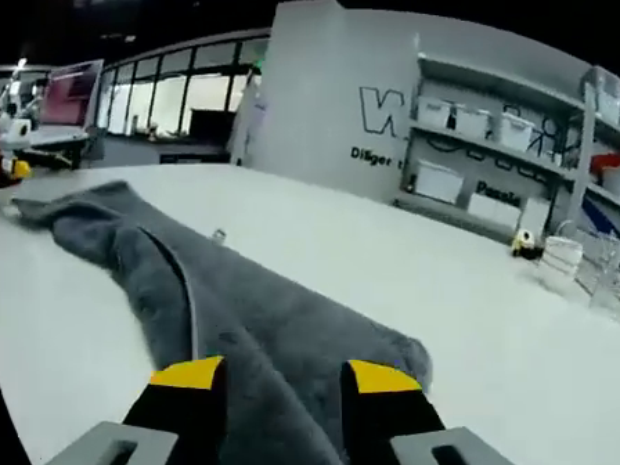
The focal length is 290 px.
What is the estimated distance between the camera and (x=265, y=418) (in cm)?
15.9

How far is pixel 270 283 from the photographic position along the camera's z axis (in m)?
0.35

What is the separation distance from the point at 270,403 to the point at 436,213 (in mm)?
2655

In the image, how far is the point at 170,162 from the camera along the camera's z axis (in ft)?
8.36

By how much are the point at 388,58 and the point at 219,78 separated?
282.6 centimetres

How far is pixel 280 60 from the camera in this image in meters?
2.87

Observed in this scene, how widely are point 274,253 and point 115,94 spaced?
7.15m

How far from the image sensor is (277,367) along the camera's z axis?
21.9cm

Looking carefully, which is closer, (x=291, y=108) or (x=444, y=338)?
(x=444, y=338)

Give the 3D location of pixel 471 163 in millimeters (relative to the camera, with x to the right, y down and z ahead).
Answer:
(1514, -623, 2389)

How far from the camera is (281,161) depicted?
3.16 metres

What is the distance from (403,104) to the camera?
2.57 metres

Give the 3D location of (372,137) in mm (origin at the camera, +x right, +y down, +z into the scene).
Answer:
(638, -933, 2767)

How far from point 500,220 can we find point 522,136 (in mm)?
692

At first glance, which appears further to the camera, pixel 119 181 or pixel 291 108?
pixel 291 108

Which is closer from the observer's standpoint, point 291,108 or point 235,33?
point 291,108

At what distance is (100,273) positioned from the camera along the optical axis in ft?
0.93
